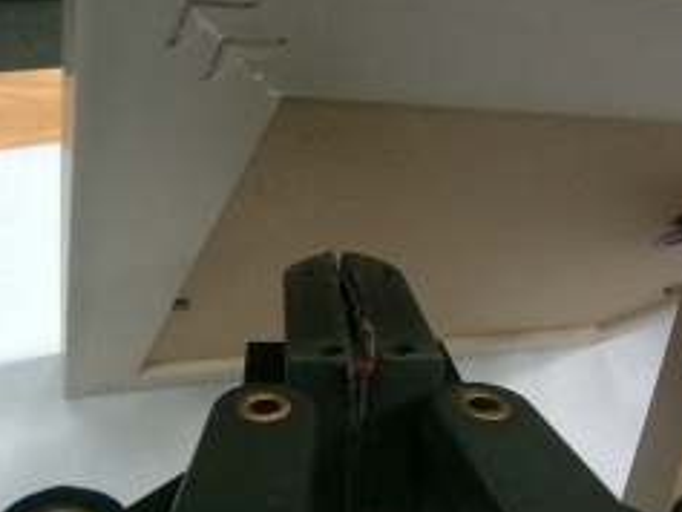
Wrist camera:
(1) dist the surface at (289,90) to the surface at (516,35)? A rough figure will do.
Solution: 3cm
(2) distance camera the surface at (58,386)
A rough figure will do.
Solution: 21cm
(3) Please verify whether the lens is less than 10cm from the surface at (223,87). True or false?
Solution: true
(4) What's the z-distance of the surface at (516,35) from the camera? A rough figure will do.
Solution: 8cm
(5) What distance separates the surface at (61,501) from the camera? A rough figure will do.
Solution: 6cm
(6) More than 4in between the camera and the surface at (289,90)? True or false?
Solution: false
